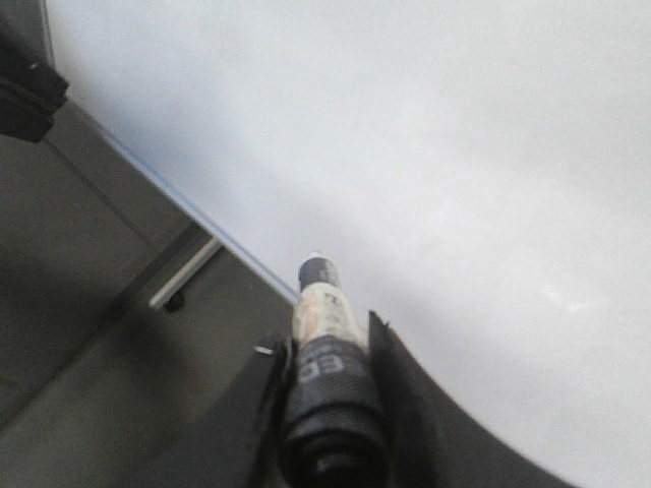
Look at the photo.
Prompt: Tell me the distance from the viewpoint to the point at (425,338).
(1) 77cm (2) 41cm (3) 22cm (4) 145cm
Response: 2

Prompt: Determine whether the point at (321,45) is located at a distance greater than 60cm from the camera.
(1) Yes (2) No
Response: 2

Prompt: how far between the point at (191,288) and the point at (245,85)
(1) 94cm (2) 55cm
Response: 1

Prompt: how far behind the point at (353,157), depth-wise, is the point at (157,185)?
(1) 23cm (2) 36cm (3) 14cm
Response: 1

